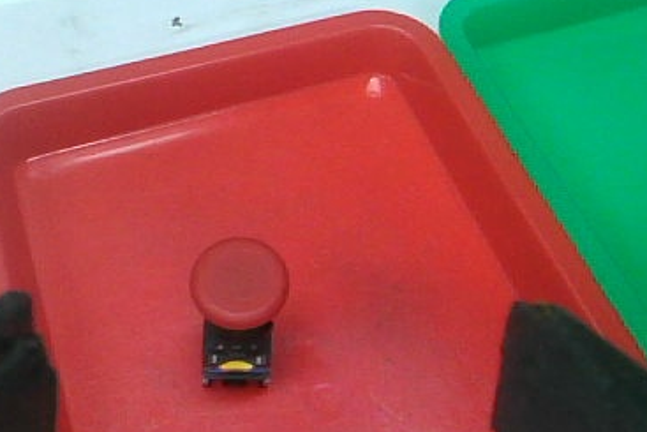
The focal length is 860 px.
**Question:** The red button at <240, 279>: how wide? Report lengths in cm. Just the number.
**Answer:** 3.7

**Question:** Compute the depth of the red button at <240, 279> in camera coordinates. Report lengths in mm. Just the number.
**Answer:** 330

